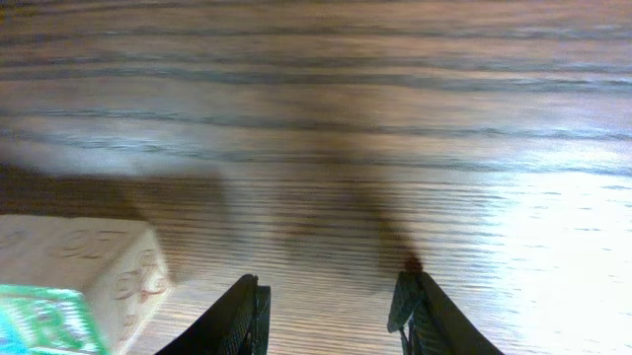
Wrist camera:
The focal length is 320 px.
1. Please tell me the depth of the surface at (66, 74) as seen from the camera.
1. 4 cm
2. 9 cm
3. 34 cm
4. 17 cm
2
2. Please tell me the depth of the surface at (240, 201) as seen from the camera.
1. 7 cm
2. 10 cm
2
3. Please tell me the depth of the surface at (276, 209) as seen from the camera.
1. 42 cm
2. 89 cm
3. 10 cm
4. 20 cm
3
4. Please tell me the depth of the surface at (585, 226) as seen from the camera.
1. 5 cm
2. 8 cm
3. 3 cm
4. 13 cm
2
5. Please tell me the depth of the surface at (441, 112) as seen from the camera.
1. 13 cm
2. 5 cm
3. 21 cm
4. 8 cm
4
